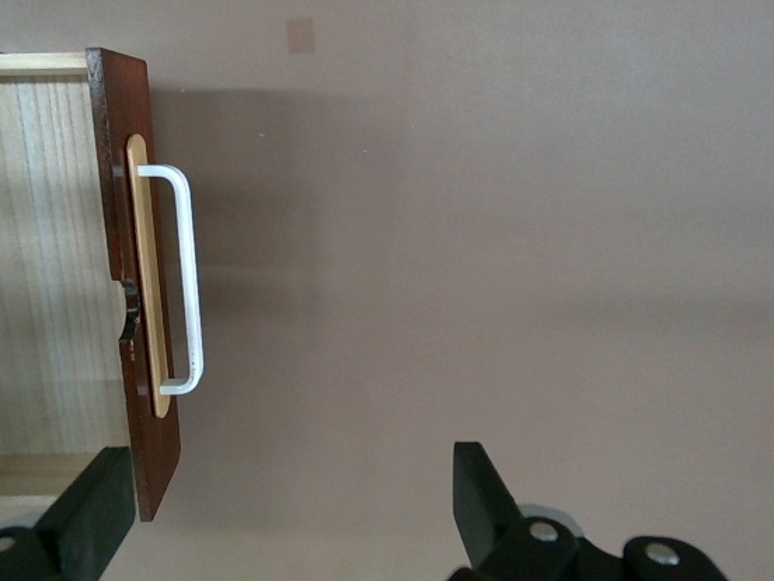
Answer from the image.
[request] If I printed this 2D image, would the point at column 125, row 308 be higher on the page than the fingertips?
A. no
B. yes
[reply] B.
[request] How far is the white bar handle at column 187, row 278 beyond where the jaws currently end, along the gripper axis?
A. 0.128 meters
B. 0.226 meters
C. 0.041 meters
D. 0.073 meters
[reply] B.
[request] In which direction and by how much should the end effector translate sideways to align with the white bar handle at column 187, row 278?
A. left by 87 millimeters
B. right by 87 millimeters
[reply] A.
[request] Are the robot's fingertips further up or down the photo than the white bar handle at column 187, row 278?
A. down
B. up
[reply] A.
